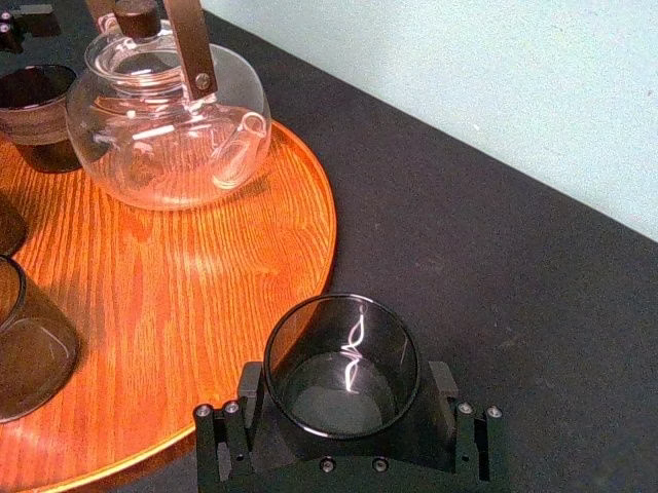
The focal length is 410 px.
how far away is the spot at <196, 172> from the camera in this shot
10.5 inches.
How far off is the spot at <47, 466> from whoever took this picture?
7.5 inches.
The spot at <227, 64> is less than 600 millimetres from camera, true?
Yep.
